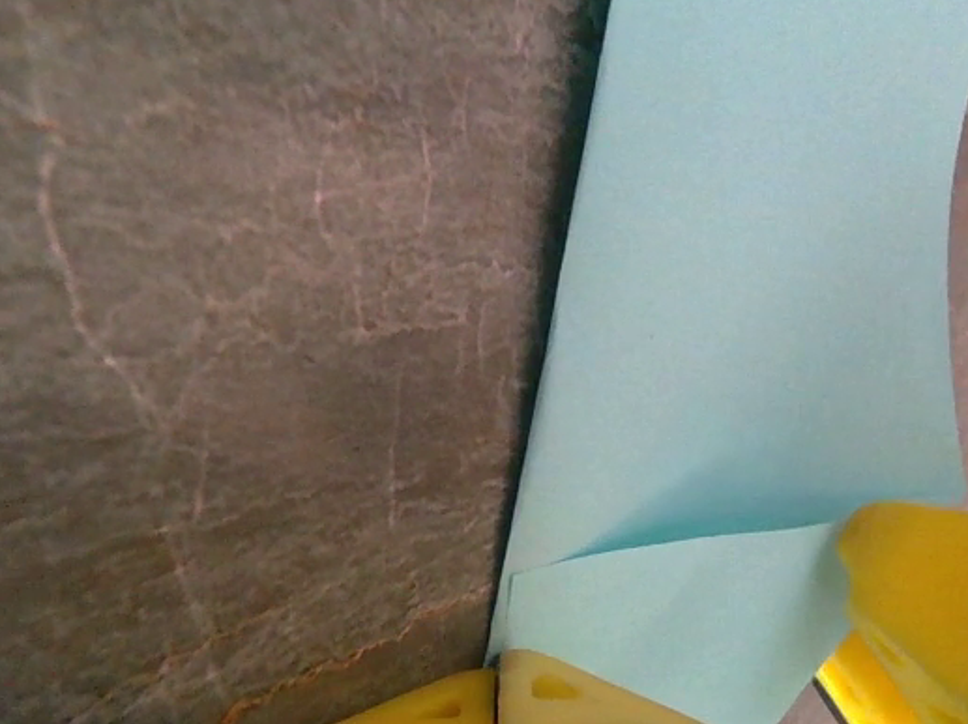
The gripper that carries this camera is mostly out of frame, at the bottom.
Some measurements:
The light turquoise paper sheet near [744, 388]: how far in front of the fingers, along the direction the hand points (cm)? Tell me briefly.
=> Approx. 3.2 cm.
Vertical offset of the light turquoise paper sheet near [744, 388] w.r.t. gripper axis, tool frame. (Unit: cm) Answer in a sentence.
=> Nudge it 2.8 cm up.
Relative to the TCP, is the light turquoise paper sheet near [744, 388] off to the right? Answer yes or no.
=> Yes
